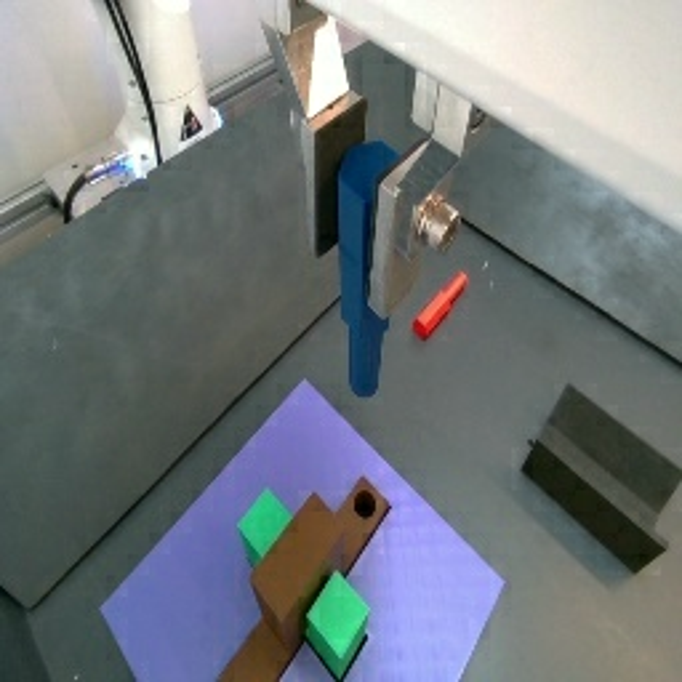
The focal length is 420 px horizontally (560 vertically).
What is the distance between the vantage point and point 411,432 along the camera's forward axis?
1.533ft

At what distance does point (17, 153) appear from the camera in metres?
0.735

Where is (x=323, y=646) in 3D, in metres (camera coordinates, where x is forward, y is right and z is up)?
(0.283, -0.006, -0.155)

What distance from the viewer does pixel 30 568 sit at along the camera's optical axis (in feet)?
1.215

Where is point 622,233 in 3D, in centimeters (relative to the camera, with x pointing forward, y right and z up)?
(54.3, 38.0, 10.9)

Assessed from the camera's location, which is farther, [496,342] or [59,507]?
[496,342]

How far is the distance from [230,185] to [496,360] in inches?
14.10

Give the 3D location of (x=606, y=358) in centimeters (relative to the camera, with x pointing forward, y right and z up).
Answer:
(52.0, 34.4, -1.4)

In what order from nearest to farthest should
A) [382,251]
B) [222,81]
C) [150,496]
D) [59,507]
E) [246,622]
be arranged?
1. [382,251]
2. [246,622]
3. [59,507]
4. [150,496]
5. [222,81]

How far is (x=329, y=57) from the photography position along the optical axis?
0.122 m

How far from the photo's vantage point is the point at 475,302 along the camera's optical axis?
567 mm

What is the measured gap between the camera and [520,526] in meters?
0.415

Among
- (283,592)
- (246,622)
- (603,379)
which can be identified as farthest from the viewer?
(603,379)

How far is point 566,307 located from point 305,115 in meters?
0.545

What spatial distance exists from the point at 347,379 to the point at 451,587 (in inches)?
8.64

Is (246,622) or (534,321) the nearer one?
(246,622)

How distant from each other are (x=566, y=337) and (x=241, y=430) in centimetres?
41.9

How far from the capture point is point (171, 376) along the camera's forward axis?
1.446 ft

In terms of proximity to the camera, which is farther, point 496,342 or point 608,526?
point 496,342

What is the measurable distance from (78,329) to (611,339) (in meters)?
0.619

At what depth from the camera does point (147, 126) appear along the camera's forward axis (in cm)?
56.1

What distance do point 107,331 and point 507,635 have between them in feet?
1.406

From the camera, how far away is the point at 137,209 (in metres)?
0.422
